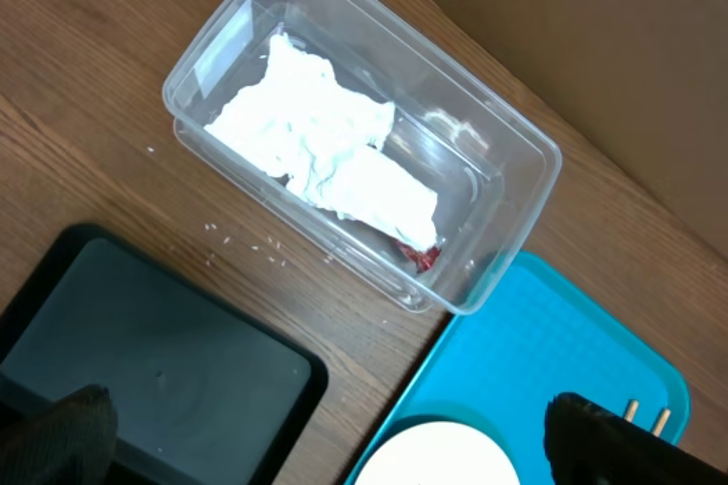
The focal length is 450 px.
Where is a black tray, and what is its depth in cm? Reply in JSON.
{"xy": [107, 323], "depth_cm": 41.5}
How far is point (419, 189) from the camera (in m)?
0.428
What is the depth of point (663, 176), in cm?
51.7
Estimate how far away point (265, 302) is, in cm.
44.8
